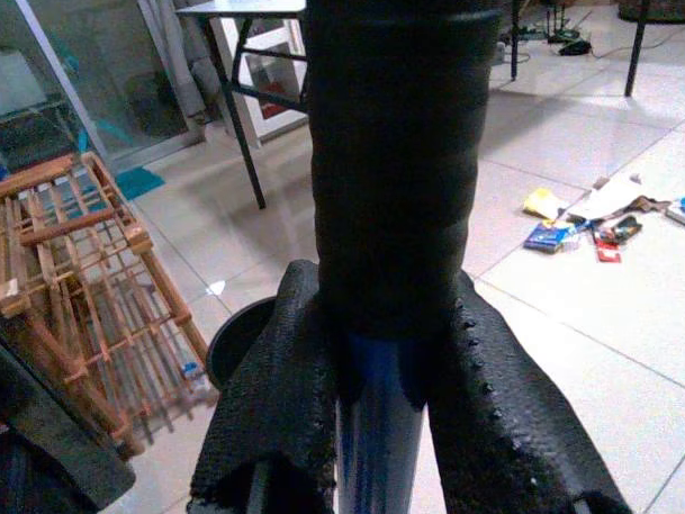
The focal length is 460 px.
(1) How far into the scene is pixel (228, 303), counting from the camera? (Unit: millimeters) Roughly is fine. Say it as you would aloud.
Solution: One thousand three hundred thirty-six millimetres.
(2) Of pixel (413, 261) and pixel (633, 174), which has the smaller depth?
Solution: Pixel (413, 261).
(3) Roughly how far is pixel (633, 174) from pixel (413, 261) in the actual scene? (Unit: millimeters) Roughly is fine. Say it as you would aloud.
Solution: One thousand five hundred ninety-two millimetres.
